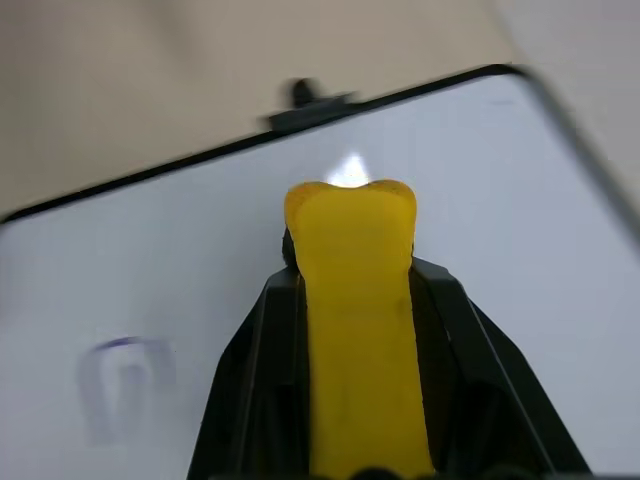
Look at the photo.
Question: I'd like to know which is nearer the camera: the surface at column 544, row 180 or the surface at column 377, row 298.
A: the surface at column 544, row 180 B: the surface at column 377, row 298
Answer: B

Question: what depth is the surface at column 317, row 465 at
A: 7.3 cm B: 5.1 cm
Answer: A

Question: How far is the surface at column 331, row 265 from me, looking through this camera?
A: 5.1 cm B: 8.7 cm
Answer: B

Question: Using depth, how far is the surface at column 544, row 180 from the surface at column 377, row 298?
A: 8.1 cm B: 4.3 cm
Answer: A

Question: The surface at column 284, row 275 vs the surface at column 125, row 311: is the first one nearer the camera?
A: Yes B: No
Answer: A

Question: What is the true 3D distance from the surface at column 437, row 274 to the surface at column 125, row 311?
A: 17.1 cm B: 50.6 cm C: 10.0 cm D: 29.4 cm
Answer: C

Question: Estimate how far the surface at column 284, row 275 lies from the surface at column 331, row 265 in the physical scene.
Answer: 1.2 cm

Question: Let me know the depth of the surface at column 437, row 274.
A: 2.2 cm B: 8.9 cm C: 18.0 cm D: 4.4 cm
Answer: B

